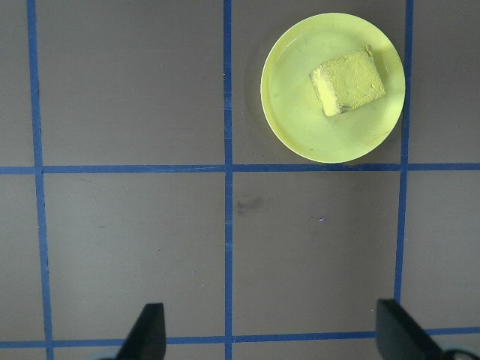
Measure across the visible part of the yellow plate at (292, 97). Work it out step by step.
Real size: about 18.4 cm
Edges: (260, 88), (405, 88)
Size in the image = 405 - 260 = 145 px
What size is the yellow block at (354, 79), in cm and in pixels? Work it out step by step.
Real size: about 7.6 cm
Edges: (316, 93), (377, 71)
Size in the image = sqrt((377 - 316)^2 + (93 - 71)^2) = 65 px
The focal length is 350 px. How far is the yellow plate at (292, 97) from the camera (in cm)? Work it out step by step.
Depth = focal length * real size / size in the image = 350 * 18.4 / 145 = 44.4 cm
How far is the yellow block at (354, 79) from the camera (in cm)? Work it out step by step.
Depth = focal length * real size / size in the image = 350 * 7.6 / 65 = 40.9 cm
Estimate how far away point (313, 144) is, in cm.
45.4
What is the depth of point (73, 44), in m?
0.43
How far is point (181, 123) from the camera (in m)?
0.45
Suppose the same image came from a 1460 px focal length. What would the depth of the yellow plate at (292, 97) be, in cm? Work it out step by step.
Depth = focal length * real size / size in the image = 1460 * 18.4 / 145 = 185.3 cm
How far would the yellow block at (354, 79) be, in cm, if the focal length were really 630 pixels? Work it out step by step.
Depth = focal length * real size / size in the image = 630 * 7.6 / 65 = 73.7 cm
